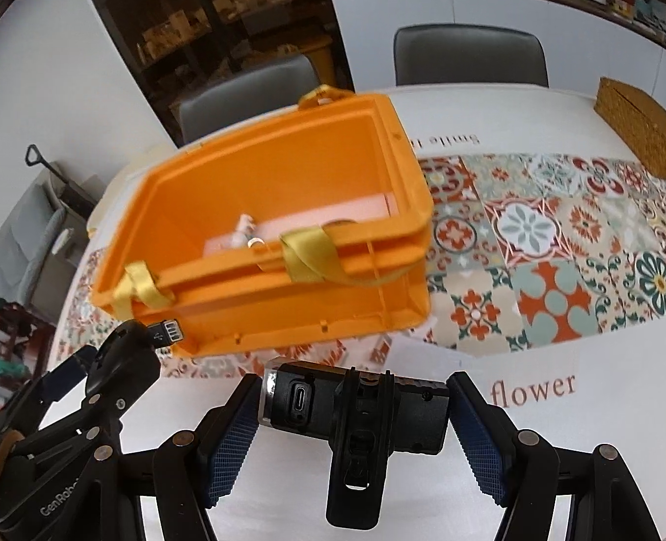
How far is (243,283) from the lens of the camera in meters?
0.20

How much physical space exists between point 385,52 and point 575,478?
1.15 meters

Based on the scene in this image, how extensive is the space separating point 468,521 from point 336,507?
0.598ft

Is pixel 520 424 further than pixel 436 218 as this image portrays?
No

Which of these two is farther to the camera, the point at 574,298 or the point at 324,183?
the point at 324,183

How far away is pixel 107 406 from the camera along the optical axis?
0.10 meters

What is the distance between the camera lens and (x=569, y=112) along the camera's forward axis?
426 mm

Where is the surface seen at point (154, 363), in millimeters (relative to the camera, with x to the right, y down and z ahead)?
(-99, 48, 139)

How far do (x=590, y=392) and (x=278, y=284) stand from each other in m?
0.29

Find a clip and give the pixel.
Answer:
[358, 415]

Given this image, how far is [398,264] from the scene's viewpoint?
0.599 feet

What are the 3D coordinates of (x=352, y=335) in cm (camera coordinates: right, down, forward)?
(1.8, 6.0, 27.2)

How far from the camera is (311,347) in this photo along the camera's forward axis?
292 mm

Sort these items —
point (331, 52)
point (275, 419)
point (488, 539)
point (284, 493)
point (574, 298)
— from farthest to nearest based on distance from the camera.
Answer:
point (331, 52) → point (574, 298) → point (284, 493) → point (488, 539) → point (275, 419)

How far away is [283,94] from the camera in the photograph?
24.15 inches

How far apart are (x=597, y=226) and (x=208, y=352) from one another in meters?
0.50

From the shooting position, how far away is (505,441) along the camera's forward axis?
6.6cm

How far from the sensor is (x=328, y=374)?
0.11 meters
